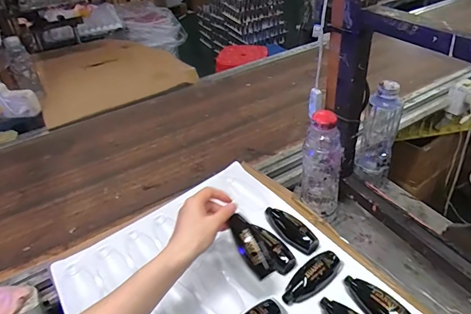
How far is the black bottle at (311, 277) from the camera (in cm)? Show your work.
Edge pixels: (284, 302), (336, 255)
Physical size ≈ 9.8 cm
Size in the image = √((336 - 284)² + (302 - 255)²) = 70 px
Focal length ≈ 360 px
Distance from the camera = focal length · physical size / size in the image = 360 · 9.8 / 70 = 50.4 cm
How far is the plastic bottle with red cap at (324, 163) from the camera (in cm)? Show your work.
Edge pixels: (327, 109), (319, 215)
Physical size ≈ 17.9 cm
Size in the image = √((327 - 319)² + (215 - 109)²) = 106 px
Distance from the camera = focal length · physical size / size in the image = 360 · 17.9 / 106 = 60.8 cm
